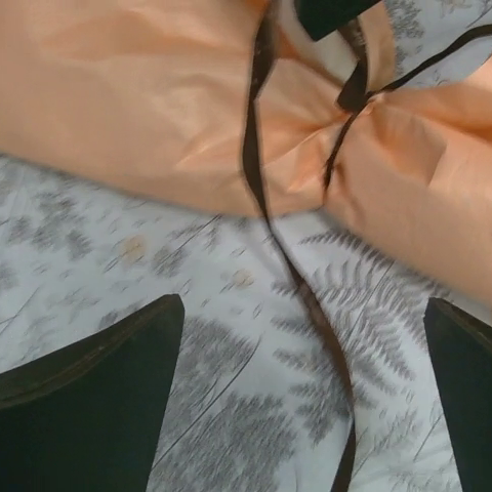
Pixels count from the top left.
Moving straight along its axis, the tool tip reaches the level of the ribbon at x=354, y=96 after 11.4 cm.
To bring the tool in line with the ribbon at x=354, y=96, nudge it right.
